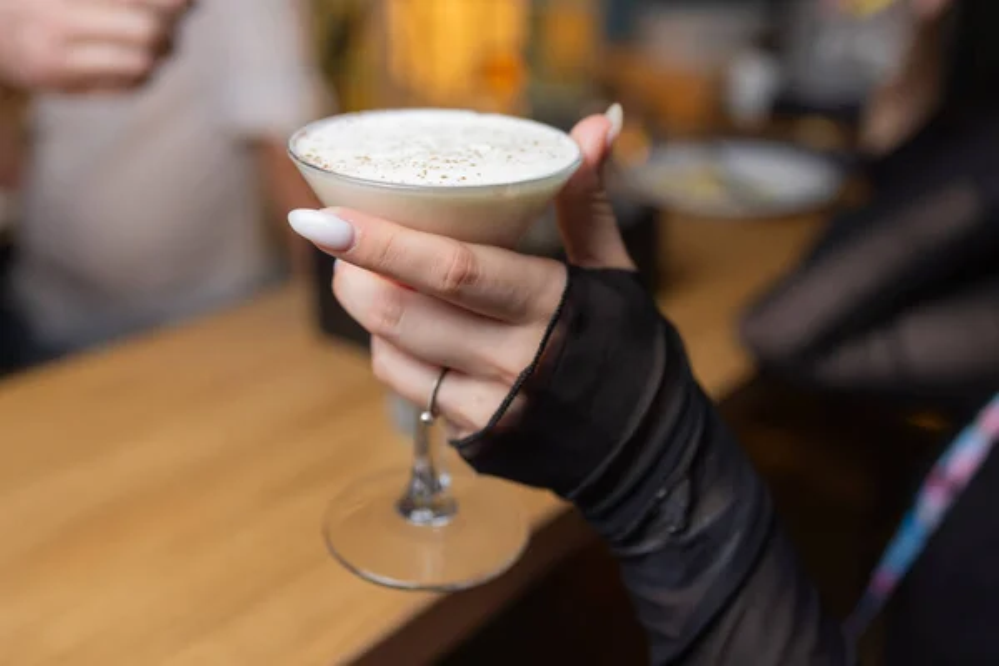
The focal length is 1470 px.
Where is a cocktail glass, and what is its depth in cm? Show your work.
Pixel: (420, 497)
Endpoints: (423, 110), (423, 586)
Apparent size = 586 − 110 = 476 px
Actual size ≈ 20.3 cm
Distance from the camera = focal length × actual size / apparent size = 1470 × 20.3 / 476 = 62.7 cm
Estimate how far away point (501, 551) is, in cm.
62.8
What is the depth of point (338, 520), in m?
0.643
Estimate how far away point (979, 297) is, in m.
0.854
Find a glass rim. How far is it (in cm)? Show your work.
Pixel: (430, 188)
Endpoints: (287, 149), (580, 165)
Apparent size = √((580 − 287)² + (165 − 149)²) = 293 px
Actual size ≈ 10.5 cm
Distance from the camera = focal length × actual size / apparent size = 1470 × 10.5 / 293 = 52.7 cm
